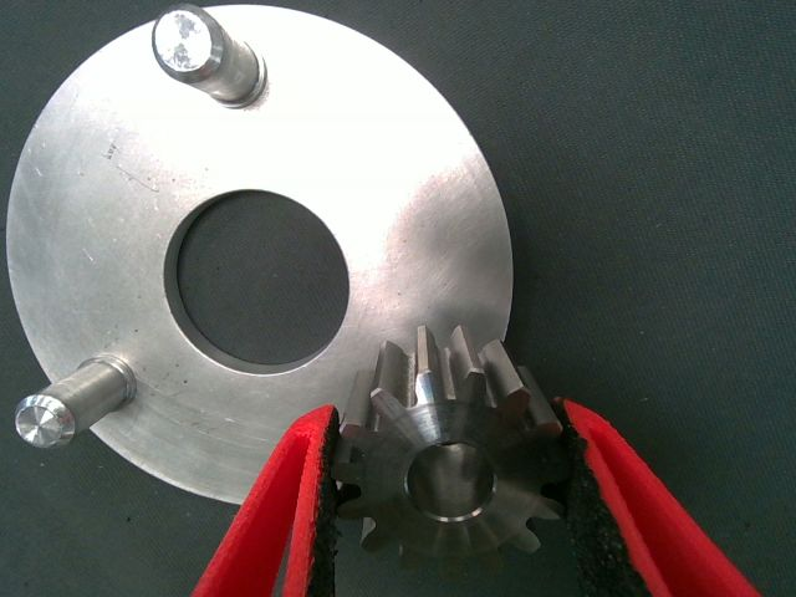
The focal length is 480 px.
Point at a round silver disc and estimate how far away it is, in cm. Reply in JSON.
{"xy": [350, 136], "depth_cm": 11.8}
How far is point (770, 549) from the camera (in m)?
0.151
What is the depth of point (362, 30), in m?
0.118
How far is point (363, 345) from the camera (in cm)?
13.0
